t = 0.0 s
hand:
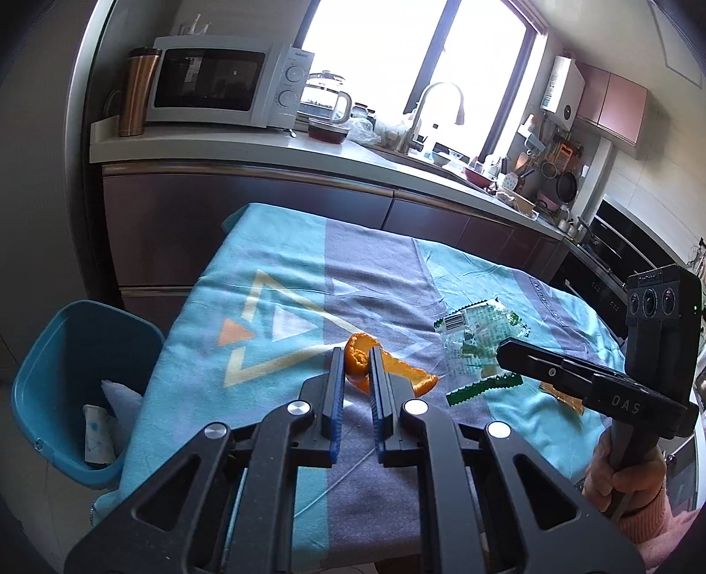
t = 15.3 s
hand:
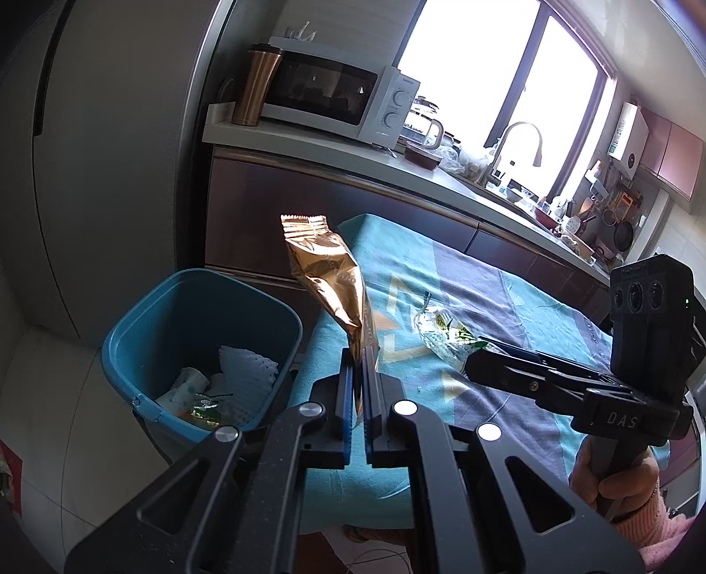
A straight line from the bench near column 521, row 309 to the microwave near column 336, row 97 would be 676 millimetres long.
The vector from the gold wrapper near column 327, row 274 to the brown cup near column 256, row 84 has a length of 579 millimetres.
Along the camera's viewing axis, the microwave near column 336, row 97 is 602 millimetres out.
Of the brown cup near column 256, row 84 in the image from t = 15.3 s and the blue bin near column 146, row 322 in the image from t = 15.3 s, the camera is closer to the blue bin.
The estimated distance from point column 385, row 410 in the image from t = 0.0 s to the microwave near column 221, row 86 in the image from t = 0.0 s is 749 millimetres.
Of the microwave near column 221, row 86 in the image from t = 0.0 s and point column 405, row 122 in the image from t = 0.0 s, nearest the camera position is the microwave near column 221, row 86 in the image from t = 0.0 s.
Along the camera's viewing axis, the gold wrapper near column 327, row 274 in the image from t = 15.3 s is 126 millimetres out.
